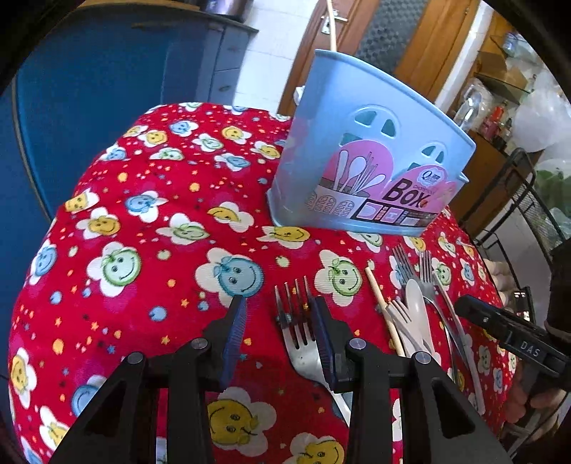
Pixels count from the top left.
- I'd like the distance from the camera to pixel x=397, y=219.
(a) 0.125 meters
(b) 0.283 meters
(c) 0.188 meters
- (c)
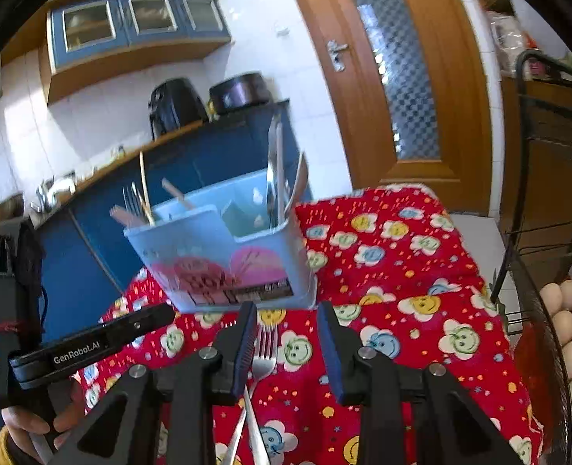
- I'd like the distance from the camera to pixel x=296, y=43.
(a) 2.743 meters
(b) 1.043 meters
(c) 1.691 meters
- (b)
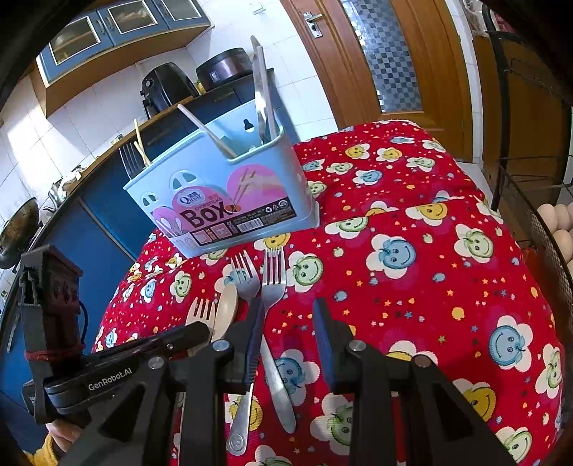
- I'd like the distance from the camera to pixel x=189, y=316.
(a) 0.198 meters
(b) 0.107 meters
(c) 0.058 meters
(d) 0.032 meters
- (a)
